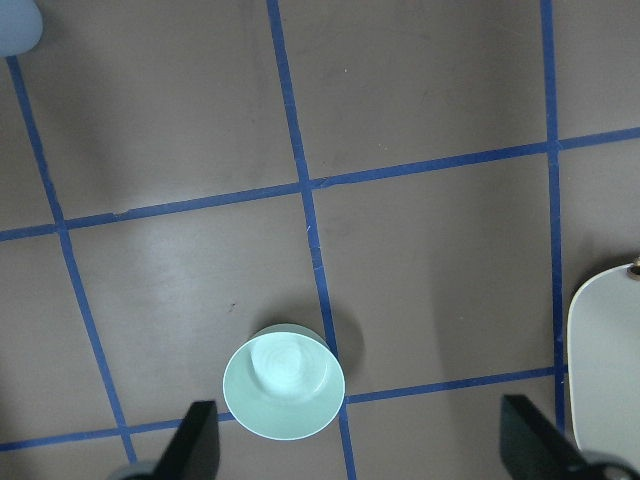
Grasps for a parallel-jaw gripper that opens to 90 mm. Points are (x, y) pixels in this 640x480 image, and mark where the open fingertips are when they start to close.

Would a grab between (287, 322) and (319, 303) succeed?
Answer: No

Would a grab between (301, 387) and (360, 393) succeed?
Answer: Yes

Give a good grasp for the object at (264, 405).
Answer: [[317, 380], [352, 384]]

